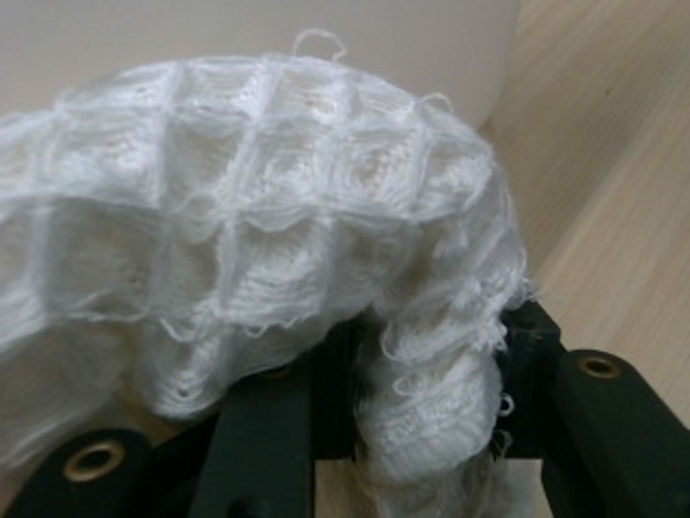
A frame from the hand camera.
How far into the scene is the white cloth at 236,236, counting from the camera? Roughly 0.065 meters.
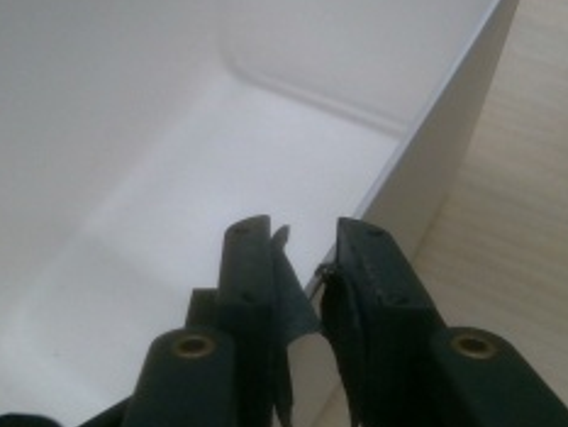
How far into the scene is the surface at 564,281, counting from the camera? Roughly 0.260 meters.
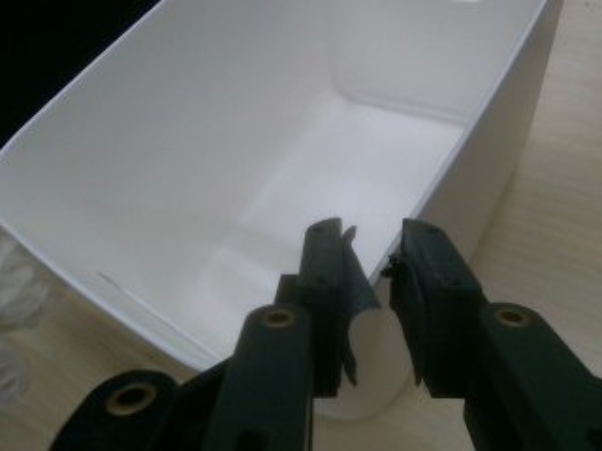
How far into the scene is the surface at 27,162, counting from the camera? Roughly 0.214 meters.
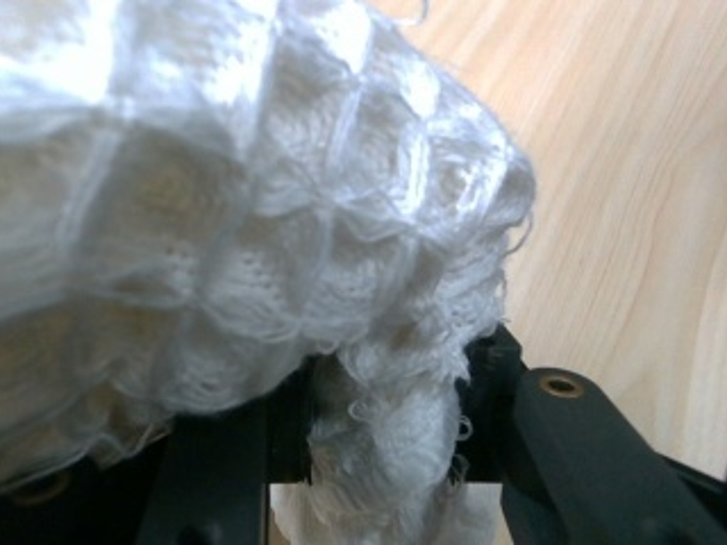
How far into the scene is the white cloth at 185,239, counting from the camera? Roughly 0.051 meters.
